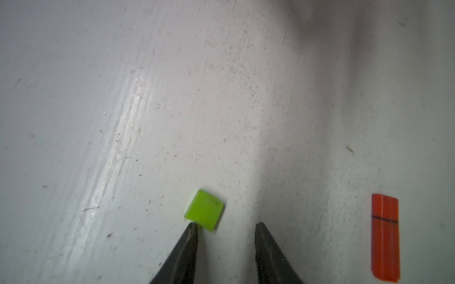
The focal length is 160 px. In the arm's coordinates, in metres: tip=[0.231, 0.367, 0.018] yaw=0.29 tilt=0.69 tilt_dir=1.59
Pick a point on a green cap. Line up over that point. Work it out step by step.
Green cap: pixel (204, 210)
Going straight down, the gripper lands at: (224, 227)
Offset right in the image ~ -0.013 m
Offset up in the image ~ 0.011 m
Image right, in the arm's axes = (cos(yaw), sin(yaw)) = (cos(0.29), sin(0.29)) = (0.958, 0.286)
Image up, in the arm's axes = (-sin(yaw), cos(yaw)) = (-0.286, 0.958)
Move = offset right * image right + offset up * image up = -0.013 * (0.958, 0.286) + 0.011 * (-0.286, 0.958) = (-0.016, 0.007) m
Goal = tip + move = (0.231, 0.367) + (-0.016, 0.007) = (0.215, 0.374) m
Length of the move = sqrt((-0.016)**2 + 0.007**2) = 0.017 m
Lined up before moving (within 0.02 m)? 0.017 < 0.02, so yes
